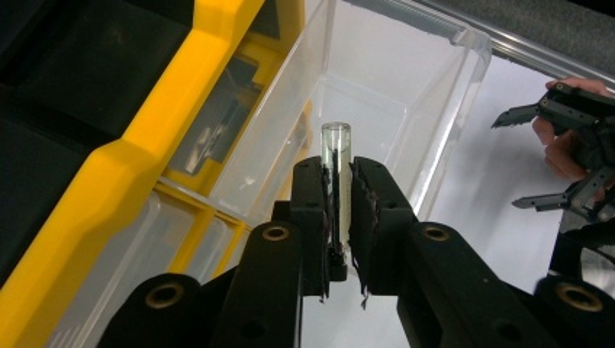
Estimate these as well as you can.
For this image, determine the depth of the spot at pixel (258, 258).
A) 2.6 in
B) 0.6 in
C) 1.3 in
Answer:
A) 2.6 in
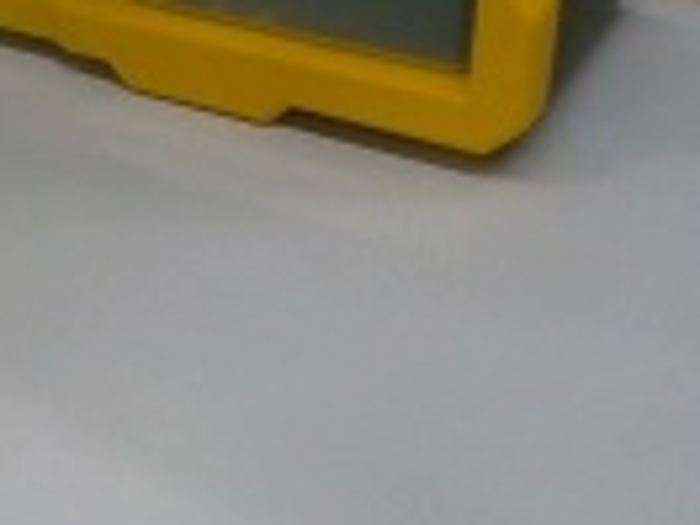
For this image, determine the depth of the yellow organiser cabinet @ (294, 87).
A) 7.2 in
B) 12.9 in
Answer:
B) 12.9 in
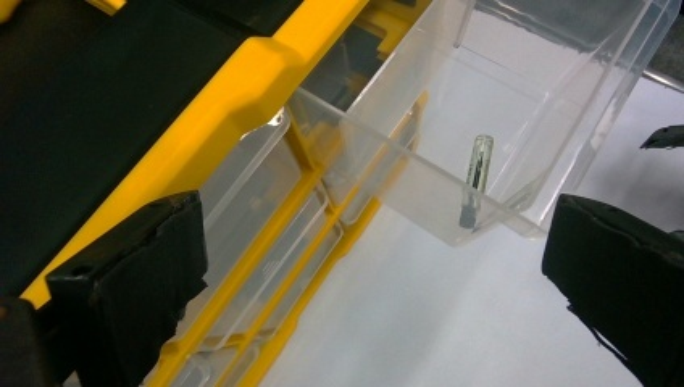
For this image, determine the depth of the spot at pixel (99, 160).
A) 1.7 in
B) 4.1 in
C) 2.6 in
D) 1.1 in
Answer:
B) 4.1 in
